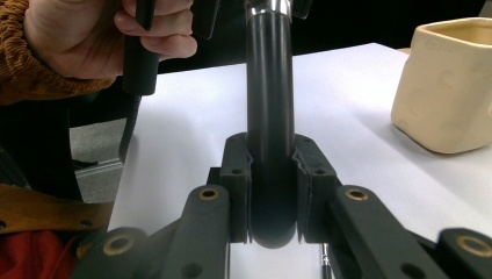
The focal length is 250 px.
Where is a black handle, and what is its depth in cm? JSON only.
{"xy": [269, 116], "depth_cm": 8.2}
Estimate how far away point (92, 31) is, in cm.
17.6
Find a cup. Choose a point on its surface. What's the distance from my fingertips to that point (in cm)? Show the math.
Where the fingertips would meet: pixel (265, 153), depth ≈ 11.2 cm
Cup: pixel (447, 87), depth ≈ 21.7 cm
Forward = object depth − fingertip depth = 21.7 − 11.2 = 10.5 cm
Right of the fingertips ≈ 16.7 cm
Down from the fingertips ≈ -5.1 cm
Straight-line distance = √(forward² + right² + down²) = √(10.5² + 16.7² + (-5.1)²) = 20.4 cm
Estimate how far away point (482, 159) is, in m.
0.242
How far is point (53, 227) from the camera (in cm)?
29.6
